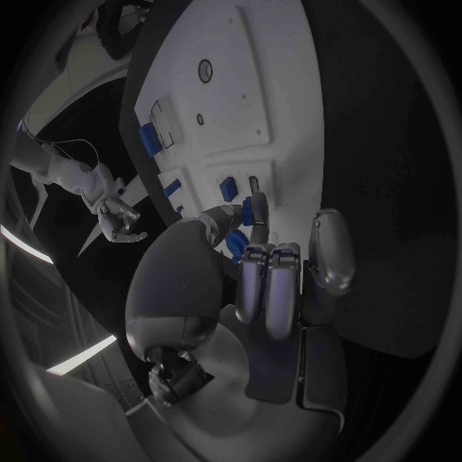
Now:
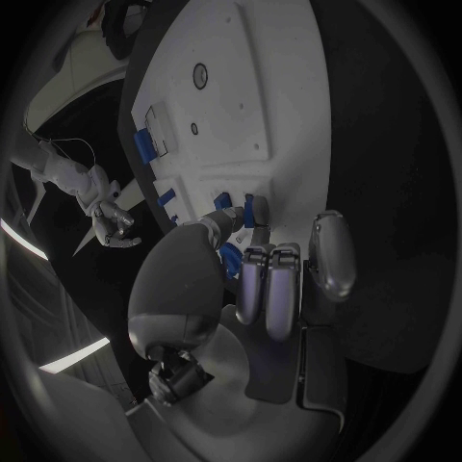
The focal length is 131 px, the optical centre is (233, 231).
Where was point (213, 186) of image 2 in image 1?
[218, 172]
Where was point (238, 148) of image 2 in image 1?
[241, 135]
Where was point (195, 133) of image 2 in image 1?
[201, 123]
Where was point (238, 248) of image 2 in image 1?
[243, 233]
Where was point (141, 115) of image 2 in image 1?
[146, 111]
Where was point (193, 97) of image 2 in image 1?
[199, 91]
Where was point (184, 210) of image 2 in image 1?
[189, 199]
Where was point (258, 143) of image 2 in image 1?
[260, 129]
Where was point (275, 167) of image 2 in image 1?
[276, 150]
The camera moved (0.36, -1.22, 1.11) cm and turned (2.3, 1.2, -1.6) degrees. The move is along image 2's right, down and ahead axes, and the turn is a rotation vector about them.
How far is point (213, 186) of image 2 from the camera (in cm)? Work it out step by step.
In image 1: (218, 172)
Lens distortion: too large to triangulate
Depth: about 16.6 cm
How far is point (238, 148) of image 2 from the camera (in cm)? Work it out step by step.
In image 1: (241, 135)
Lens distortion: too large to triangulate
Depth: about 11.2 cm
